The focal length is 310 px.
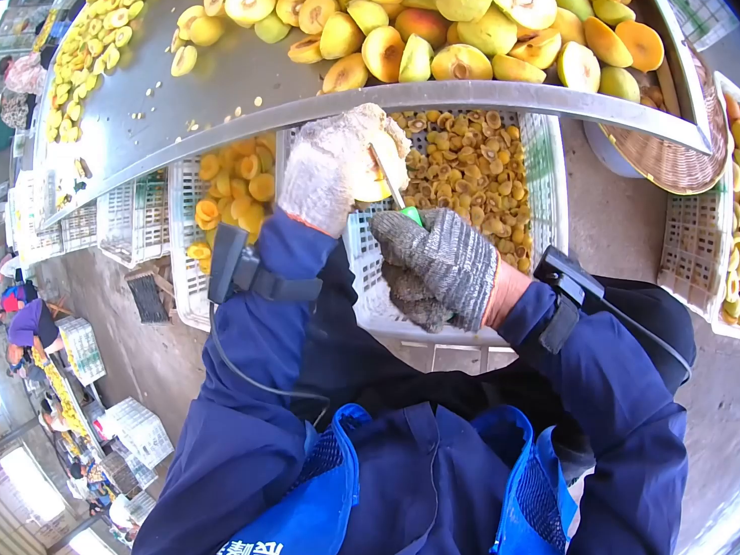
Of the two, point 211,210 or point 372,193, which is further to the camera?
point 211,210

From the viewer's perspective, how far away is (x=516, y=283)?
0.228m

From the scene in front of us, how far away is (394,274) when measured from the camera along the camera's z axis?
263mm

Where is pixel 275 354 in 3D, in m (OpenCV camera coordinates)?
(-0.091, 0.074, 0.283)

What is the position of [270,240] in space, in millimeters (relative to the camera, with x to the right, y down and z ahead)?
(-83, -32, 251)

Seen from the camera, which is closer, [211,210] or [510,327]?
[510,327]

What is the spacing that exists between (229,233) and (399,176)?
0.157 metres

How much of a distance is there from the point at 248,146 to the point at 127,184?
2.393ft

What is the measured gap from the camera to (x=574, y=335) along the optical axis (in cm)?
21.1

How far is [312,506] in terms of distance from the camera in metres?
0.187

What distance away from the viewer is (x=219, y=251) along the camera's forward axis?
0.248 m

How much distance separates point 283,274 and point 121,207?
1.135 m

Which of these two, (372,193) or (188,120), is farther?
(188,120)

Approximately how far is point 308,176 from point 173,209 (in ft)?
2.024

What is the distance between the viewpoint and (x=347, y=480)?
0.669 ft

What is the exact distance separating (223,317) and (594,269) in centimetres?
77.7

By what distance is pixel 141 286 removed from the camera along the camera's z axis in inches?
36.15

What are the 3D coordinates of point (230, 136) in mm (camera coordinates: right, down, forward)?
(-173, -181, 333)

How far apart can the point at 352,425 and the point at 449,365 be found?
1.731 feet

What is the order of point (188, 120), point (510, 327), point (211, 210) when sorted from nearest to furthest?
point (510, 327) → point (188, 120) → point (211, 210)

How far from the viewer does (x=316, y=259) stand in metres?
0.271

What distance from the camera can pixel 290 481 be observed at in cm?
24.9

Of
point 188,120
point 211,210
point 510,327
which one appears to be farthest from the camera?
point 211,210
